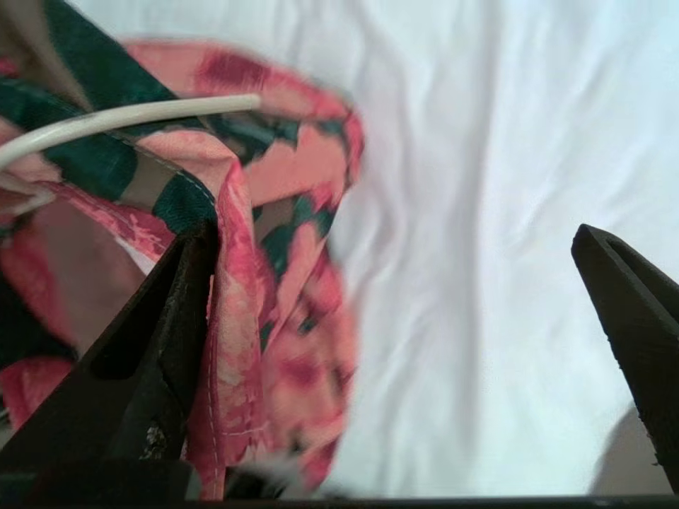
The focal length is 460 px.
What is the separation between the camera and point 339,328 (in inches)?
17.03

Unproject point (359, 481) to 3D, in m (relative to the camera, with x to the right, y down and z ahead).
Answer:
(0.022, 0.241, 0.480)

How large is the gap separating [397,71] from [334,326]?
0.236 metres

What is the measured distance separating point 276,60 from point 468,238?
9.06 inches

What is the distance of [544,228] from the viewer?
39.7 cm

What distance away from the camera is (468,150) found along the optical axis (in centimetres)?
39.0

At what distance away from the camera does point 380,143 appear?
399 mm

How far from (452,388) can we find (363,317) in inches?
4.45

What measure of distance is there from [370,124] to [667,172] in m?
0.262

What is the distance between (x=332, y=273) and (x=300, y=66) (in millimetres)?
185

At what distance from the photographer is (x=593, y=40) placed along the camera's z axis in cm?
36.3

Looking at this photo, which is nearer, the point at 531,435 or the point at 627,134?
the point at 627,134

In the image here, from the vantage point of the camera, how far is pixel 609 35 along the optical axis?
14.18 inches

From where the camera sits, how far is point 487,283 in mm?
413

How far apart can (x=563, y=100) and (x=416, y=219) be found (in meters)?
0.160

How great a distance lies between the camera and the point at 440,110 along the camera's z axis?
38.6 centimetres

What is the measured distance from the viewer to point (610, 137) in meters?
0.376

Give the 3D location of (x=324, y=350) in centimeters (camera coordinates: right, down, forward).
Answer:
(-1.4, 9.1, 43.1)

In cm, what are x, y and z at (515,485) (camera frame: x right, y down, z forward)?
(18.1, 23.6, 45.2)
